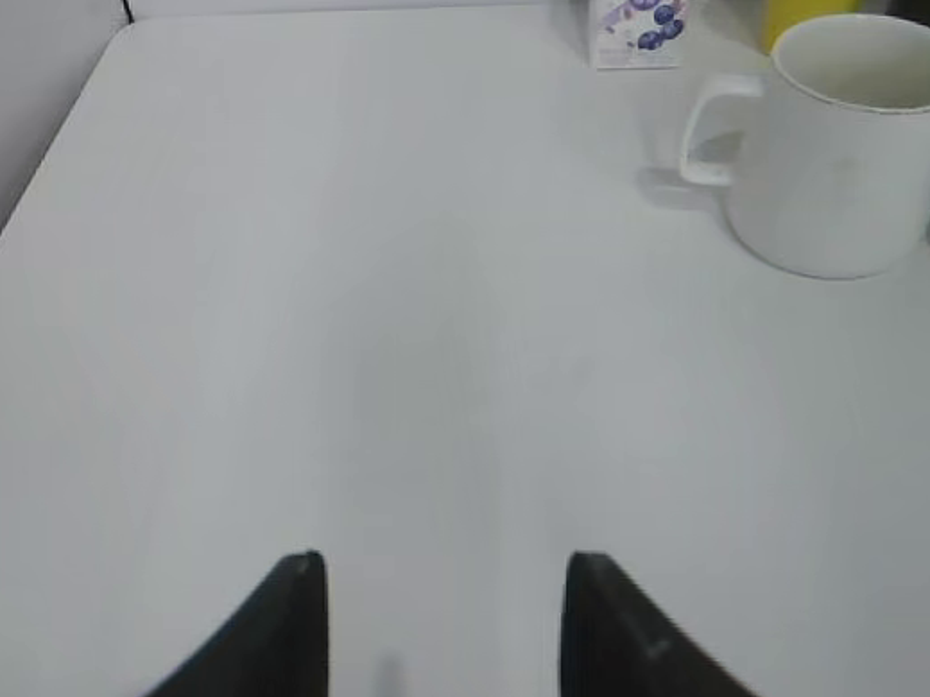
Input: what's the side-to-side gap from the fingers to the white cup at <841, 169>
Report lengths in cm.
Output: For the white cup at <841, 169>: 17.1 cm right.
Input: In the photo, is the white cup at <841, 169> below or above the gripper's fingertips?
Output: The white cup at <841, 169> appears above the gripper's fingertips in the photo.
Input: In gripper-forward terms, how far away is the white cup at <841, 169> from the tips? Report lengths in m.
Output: The white cup at <841, 169> is 0.279 m ahead.
